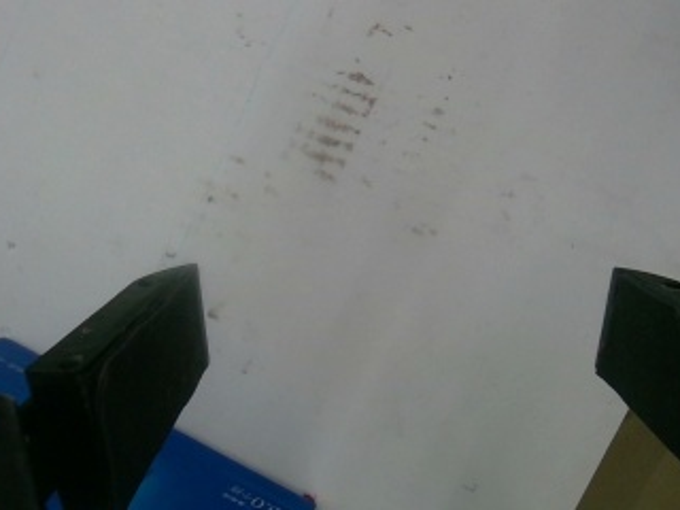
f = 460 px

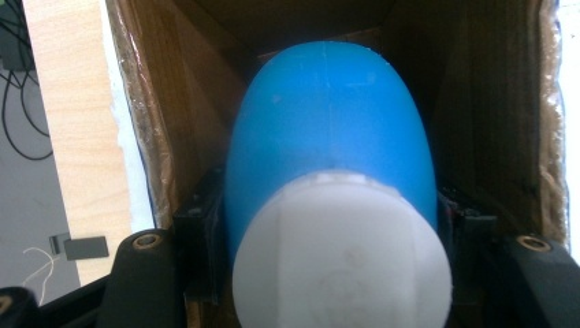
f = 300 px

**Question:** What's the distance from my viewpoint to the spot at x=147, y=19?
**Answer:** 8.2cm

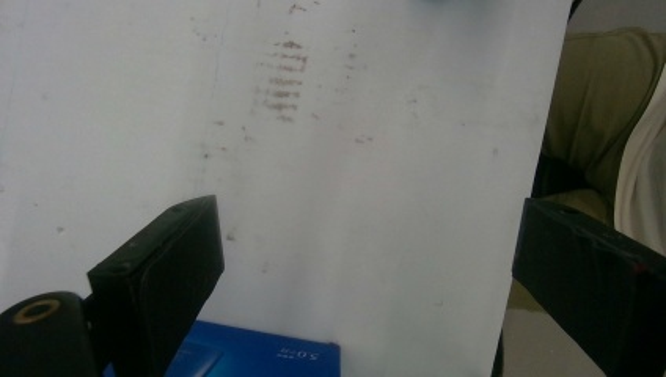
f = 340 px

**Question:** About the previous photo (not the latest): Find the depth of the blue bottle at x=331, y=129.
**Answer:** 7.2cm

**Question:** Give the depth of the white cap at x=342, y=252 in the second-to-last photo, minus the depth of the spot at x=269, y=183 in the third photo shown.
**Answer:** -25.3cm

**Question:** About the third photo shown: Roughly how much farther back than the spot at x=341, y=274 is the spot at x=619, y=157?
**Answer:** 12.2cm

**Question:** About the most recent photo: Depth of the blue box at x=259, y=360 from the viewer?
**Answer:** 27.3cm

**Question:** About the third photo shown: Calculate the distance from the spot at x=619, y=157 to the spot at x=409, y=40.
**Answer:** 33.5cm

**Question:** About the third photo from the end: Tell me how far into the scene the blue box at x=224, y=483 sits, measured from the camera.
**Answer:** 28.2cm

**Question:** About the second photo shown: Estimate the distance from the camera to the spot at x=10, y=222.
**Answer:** 106.8cm

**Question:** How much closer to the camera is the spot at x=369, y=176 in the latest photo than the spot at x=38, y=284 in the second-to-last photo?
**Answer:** 77.9cm

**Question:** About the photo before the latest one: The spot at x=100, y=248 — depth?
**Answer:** 29.3cm

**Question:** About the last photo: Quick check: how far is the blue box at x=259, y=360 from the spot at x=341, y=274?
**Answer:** 9.7cm

